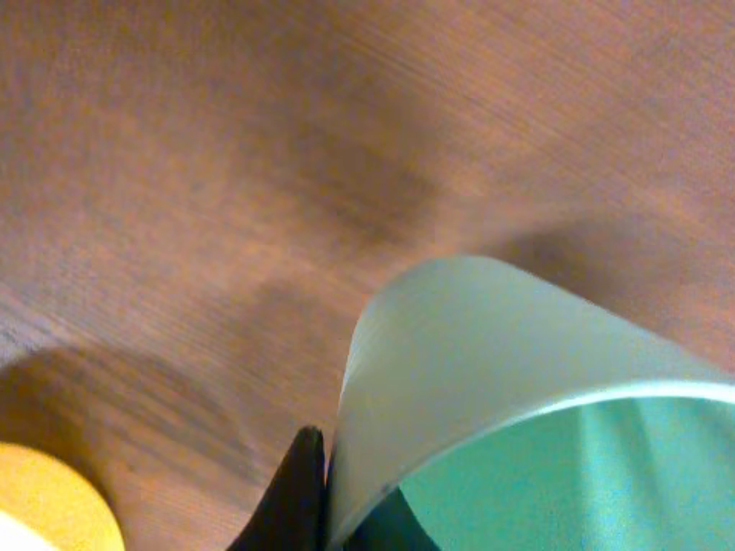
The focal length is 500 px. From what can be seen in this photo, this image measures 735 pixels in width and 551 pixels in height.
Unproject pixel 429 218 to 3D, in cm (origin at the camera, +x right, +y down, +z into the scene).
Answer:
(2.2, -2.0, 17.9)

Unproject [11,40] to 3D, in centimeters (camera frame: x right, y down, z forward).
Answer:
(-11.7, -7.7, 15.5)

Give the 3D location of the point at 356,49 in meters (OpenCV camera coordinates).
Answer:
(-0.004, -0.075, 0.165)

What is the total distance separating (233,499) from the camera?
195 mm

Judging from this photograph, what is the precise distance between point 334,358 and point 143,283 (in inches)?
2.95

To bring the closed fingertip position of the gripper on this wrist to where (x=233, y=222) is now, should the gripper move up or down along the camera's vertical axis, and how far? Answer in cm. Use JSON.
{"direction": "up", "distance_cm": 5.3}

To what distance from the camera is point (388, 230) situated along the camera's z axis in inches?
7.02

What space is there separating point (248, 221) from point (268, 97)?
4.3 centimetres

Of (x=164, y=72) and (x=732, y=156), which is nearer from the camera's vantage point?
(x=164, y=72)

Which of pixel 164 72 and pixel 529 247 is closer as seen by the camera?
pixel 164 72

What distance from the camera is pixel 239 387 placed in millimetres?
186

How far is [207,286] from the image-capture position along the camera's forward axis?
6.96 inches

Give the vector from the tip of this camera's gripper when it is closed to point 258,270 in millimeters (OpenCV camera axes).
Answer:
(-33, -36, 82)

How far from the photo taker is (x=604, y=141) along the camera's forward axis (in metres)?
0.179

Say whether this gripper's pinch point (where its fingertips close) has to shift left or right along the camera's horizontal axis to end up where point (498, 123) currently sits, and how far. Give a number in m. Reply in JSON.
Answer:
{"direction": "right", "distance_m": 0.051}

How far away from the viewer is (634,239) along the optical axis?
18.7 cm

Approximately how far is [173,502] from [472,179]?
0.170 metres

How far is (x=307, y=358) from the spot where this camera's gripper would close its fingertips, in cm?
9.2

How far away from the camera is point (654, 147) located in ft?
0.593

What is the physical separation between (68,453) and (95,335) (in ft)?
0.166

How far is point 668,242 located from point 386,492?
0.565 feet

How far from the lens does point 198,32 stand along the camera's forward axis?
0.160 meters

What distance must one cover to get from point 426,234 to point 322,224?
37 millimetres

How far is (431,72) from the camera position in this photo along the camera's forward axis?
0.554 feet
